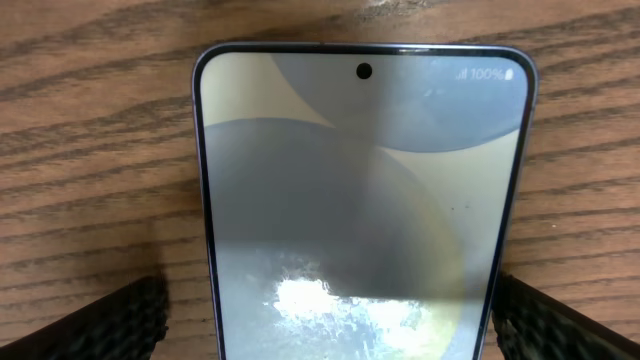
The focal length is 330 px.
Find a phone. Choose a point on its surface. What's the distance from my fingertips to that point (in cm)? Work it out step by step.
Where the fingertips would meet: at (317, 295), depth ≈ 9.5 cm
Phone: at (361, 136), depth ≈ 7.9 cm
Forward = object depth - fingertip depth = 7.9 - 9.5 = -1.6 cm
Right of the fingertips ≈ 1.1 cm
Down from the fingertips ≈ -4.4 cm
Total distance = √(forward² + right² + down²) = √((-1.6)² + 1.1² + (-4.4)²) = 4.8 cm
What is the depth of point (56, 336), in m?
0.061
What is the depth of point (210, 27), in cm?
7.5
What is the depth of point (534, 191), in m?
0.087
